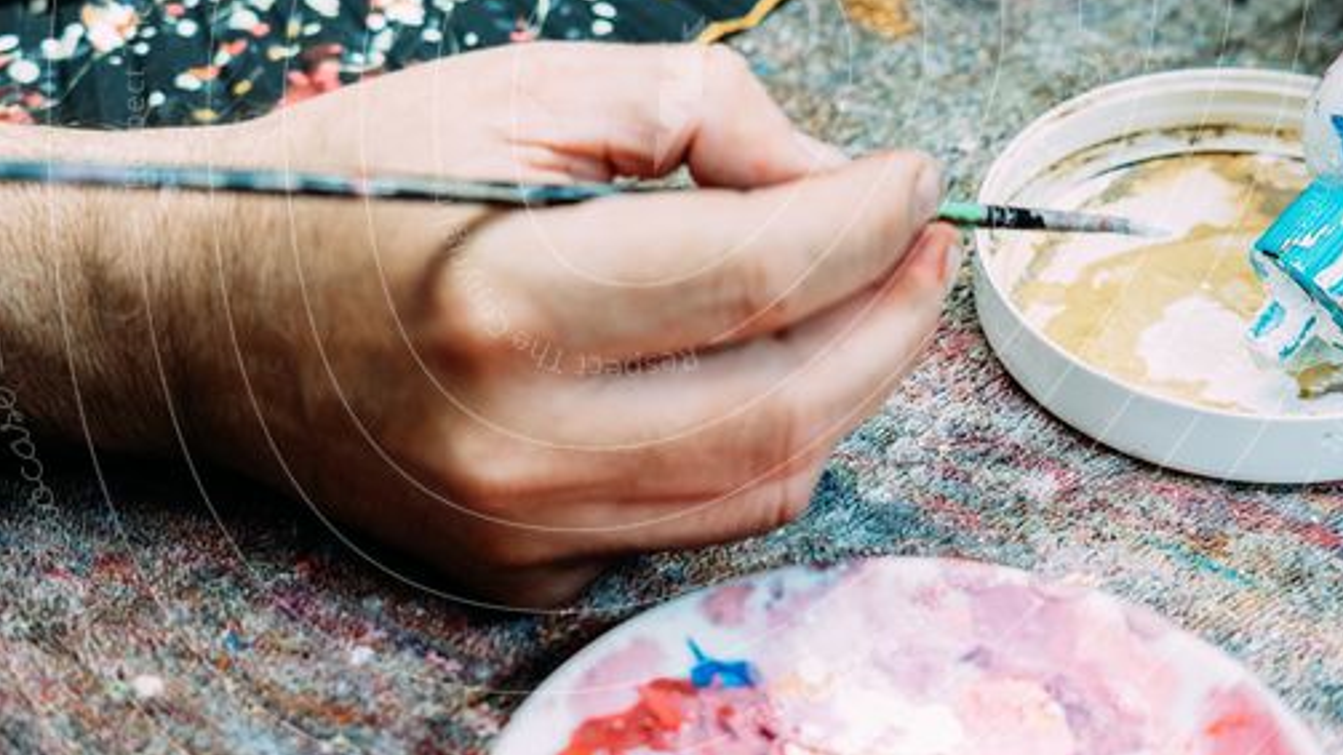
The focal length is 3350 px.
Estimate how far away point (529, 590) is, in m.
0.595
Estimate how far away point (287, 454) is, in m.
0.608
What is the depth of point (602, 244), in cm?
55.7
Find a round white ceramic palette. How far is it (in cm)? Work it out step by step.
Position in the image: (906, 702)
Edges: (521, 710), (1314, 742)
Size in the image = sqrt((1314 - 521)^2 + (742 - 710)^2) = 794 px
Real size: about 13.5 cm
Distance from the camera = focal length * real size / size in the image = 3350 * 13.5 / 794 = 57.0 cm
